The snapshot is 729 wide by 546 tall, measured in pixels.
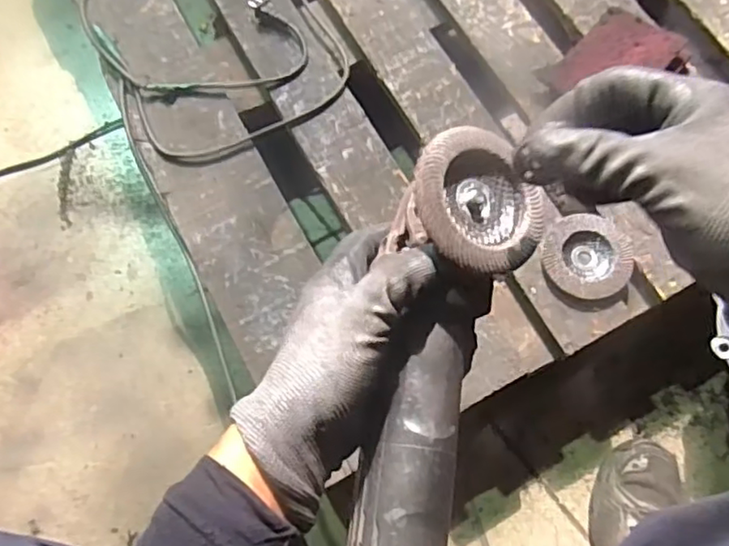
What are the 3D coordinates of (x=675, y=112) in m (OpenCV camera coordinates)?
(0.147, -0.076, 0.295)

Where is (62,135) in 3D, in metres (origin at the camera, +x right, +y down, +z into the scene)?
(-0.427, -0.194, 0.917)

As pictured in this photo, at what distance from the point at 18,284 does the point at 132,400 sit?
235 millimetres

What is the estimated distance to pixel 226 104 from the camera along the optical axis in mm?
765

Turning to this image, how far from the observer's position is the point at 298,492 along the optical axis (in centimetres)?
31.1

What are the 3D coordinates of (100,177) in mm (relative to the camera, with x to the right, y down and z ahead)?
(-367, -134, 900)

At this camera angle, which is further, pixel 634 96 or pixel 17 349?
pixel 17 349

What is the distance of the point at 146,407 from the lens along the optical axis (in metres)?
0.795

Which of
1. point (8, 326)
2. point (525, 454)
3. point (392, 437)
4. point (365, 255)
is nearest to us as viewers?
point (392, 437)

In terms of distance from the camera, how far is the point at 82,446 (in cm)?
78.6

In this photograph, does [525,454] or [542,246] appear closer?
[542,246]

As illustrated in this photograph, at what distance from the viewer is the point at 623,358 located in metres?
0.789

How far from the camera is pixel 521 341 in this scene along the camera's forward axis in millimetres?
677

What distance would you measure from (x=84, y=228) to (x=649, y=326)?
0.753 meters

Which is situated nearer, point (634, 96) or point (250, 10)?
point (634, 96)

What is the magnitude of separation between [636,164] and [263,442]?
0.217 metres

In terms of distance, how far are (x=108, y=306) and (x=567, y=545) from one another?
25.15 inches

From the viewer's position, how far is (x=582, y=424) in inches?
30.21

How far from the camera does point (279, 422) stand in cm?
31.3

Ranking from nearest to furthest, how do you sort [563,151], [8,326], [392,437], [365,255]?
[563,151] < [392,437] < [365,255] < [8,326]

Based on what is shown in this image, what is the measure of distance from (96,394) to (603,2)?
31.49 inches

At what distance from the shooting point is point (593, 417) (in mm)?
770

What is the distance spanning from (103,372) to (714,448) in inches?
29.50
